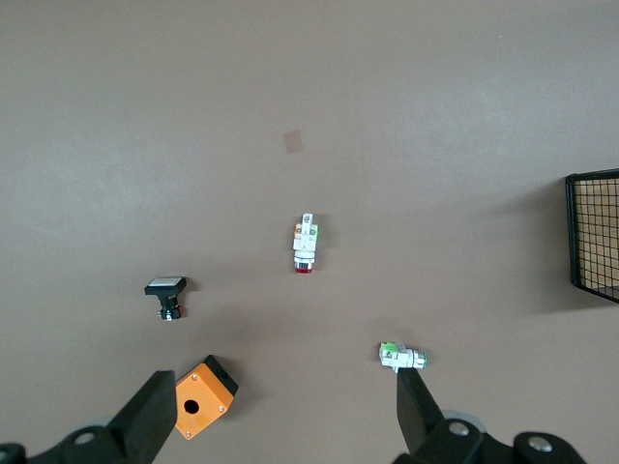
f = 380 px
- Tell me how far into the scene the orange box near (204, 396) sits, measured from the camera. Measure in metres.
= 0.516
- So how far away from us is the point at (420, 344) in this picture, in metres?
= 0.551
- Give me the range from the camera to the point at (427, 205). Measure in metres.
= 0.527
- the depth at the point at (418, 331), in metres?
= 0.549
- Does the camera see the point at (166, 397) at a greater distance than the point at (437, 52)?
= no
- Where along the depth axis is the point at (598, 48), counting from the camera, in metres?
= 0.489
